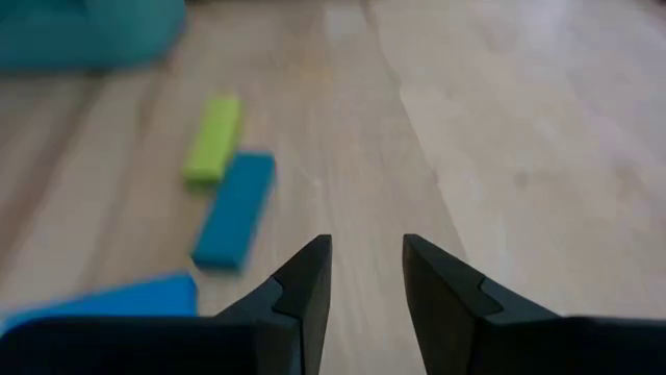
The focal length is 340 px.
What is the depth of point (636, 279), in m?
0.161
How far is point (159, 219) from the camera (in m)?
0.194
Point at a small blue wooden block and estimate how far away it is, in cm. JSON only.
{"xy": [244, 189], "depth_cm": 19.0}
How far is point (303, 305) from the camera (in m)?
0.063
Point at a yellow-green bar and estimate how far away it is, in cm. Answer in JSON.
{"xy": [211, 152], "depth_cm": 20.9}
